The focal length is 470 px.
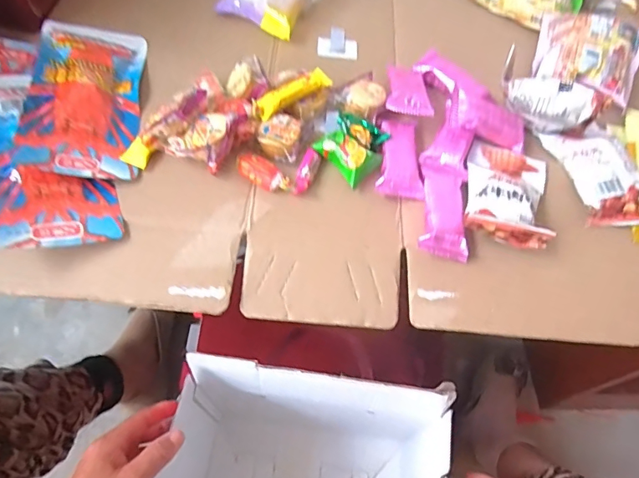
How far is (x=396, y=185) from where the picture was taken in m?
0.44

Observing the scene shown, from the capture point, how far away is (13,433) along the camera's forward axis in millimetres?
454

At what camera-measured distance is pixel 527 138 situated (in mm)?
487

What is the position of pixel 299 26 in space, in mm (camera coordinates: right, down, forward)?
(-24, -251, 551)

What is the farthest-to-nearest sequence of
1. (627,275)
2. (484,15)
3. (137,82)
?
1. (484,15)
2. (137,82)
3. (627,275)

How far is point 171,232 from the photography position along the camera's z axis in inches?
16.07

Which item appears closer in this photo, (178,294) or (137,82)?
(178,294)

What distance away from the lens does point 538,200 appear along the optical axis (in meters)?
0.44

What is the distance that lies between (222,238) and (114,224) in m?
0.09

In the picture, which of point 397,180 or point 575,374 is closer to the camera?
point 397,180

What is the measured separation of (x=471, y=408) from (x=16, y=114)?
2.451 ft

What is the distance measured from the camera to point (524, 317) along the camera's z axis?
402 mm

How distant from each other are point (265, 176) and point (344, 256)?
4.01 inches

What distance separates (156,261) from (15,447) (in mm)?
246

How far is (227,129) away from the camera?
0.41 meters

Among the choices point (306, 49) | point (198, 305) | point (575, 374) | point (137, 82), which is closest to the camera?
point (198, 305)

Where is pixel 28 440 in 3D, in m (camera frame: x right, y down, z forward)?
(-0.291, 0.201, 0.466)

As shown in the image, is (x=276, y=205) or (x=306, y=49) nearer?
(x=276, y=205)

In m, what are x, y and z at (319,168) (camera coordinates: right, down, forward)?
(0.000, -0.068, 0.448)

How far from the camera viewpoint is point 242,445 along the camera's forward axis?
2.078ft

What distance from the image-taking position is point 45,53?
0.45 metres

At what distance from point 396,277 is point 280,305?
0.342 feet

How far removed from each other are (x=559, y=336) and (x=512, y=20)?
16.28 inches
